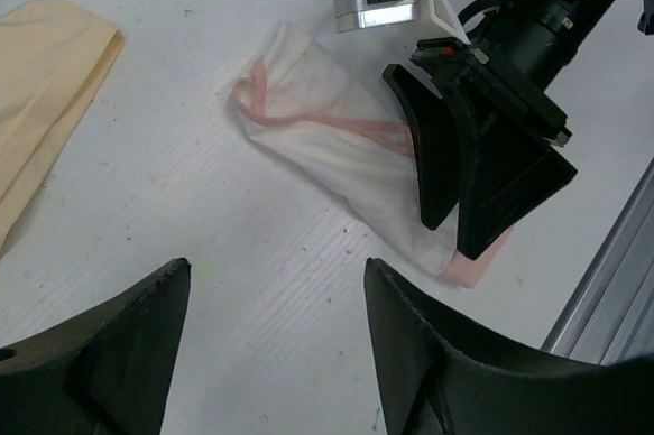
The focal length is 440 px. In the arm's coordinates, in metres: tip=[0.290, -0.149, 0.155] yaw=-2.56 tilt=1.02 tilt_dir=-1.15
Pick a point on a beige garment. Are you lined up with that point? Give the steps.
Beige garment: at (19, 76)
Going straight down, the gripper lands at: (229, 264)
Offset right in the image ≈ -0.128 m
Offset up in the image ≈ 0.108 m
Image right, in the arm's axes = (cos(yaw), sin(yaw)) = (cos(-2.56), sin(-2.56)) = (-0.836, -0.549)
Image up, in the arm's axes = (-sin(yaw), cos(yaw)) = (0.549, -0.836)
Move = offset right × image right + offset up × image up = -0.128 × (-0.836, -0.549) + 0.108 × (0.549, -0.836) = (0.166, -0.020) m
Target = tip + move = (0.290, -0.149) + (0.166, -0.020) = (0.456, -0.169) m
Distance to move = √(0.166² + (-0.020)²) = 0.167 m
Lined up (within 0.02 m)? 0.167 ≥ 0.02, so no
